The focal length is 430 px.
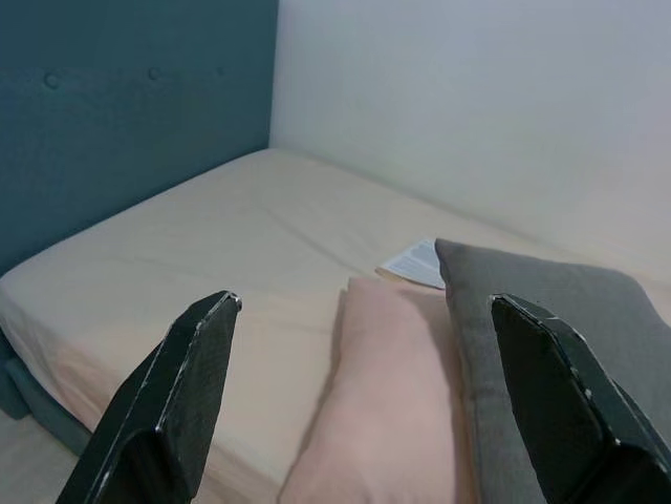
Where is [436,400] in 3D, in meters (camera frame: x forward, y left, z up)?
(0.463, -0.099, -0.159)

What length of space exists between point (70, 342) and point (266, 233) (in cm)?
40.2

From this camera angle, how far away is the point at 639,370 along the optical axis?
0.413 m

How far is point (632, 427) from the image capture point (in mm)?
67

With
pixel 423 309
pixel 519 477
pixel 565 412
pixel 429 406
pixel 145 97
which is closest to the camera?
pixel 565 412

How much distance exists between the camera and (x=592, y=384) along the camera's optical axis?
0.244 ft

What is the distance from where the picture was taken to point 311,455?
453mm

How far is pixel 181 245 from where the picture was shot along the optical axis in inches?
32.82

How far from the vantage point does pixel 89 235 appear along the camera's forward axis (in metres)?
0.830

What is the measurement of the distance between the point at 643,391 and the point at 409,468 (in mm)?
227

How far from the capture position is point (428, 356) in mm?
510

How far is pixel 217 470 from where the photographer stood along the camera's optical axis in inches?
20.73

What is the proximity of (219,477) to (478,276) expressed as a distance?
0.393 m

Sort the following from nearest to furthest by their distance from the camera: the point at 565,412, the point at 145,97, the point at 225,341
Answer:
1. the point at 565,412
2. the point at 225,341
3. the point at 145,97

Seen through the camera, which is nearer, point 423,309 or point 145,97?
point 423,309

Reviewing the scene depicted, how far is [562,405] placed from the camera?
0.078m

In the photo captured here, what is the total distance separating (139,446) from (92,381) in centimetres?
65.9

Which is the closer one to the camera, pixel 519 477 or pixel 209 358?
pixel 209 358

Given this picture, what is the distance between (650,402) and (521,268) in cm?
16.7

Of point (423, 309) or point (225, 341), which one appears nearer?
point (225, 341)

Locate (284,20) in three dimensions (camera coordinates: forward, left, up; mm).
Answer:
(1144, 158, 616)

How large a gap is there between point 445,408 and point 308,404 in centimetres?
19.6

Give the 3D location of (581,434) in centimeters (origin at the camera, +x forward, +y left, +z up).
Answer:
(7.2, -4.0, -3.0)
